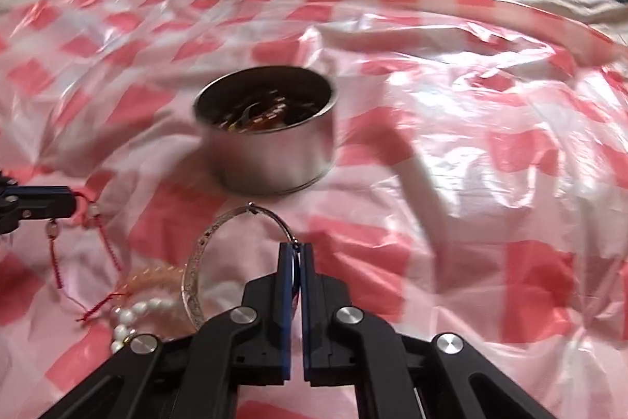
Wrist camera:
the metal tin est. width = 0.082 m.
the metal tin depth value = 0.192 m.
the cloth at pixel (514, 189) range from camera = 0.161 m.
